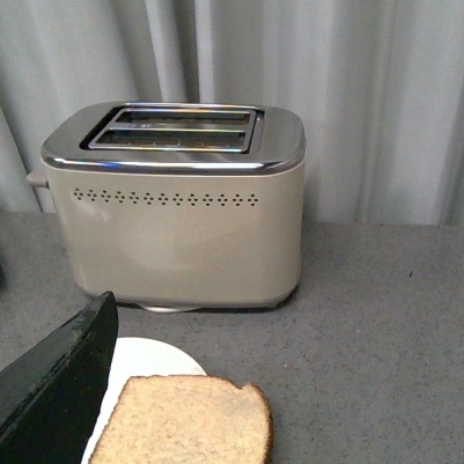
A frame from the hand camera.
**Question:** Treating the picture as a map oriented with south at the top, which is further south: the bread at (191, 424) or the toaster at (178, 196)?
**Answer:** The toaster.

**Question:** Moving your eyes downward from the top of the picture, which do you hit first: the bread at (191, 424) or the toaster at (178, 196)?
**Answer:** The toaster.

